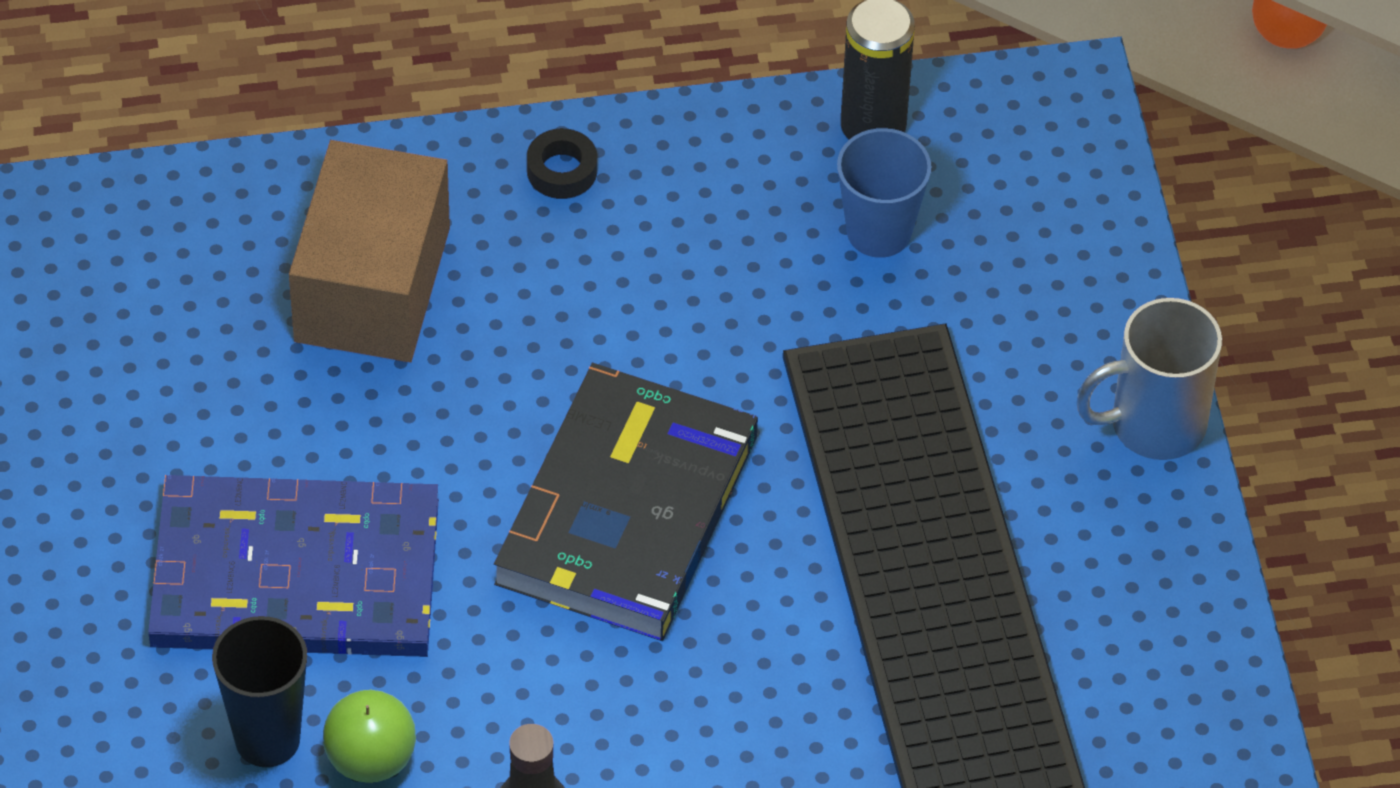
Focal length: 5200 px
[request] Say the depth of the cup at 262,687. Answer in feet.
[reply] 12.5 feet
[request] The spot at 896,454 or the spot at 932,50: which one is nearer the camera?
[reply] the spot at 896,454
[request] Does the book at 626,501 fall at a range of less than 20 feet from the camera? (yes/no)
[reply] yes
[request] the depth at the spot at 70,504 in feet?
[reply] 12.9 feet
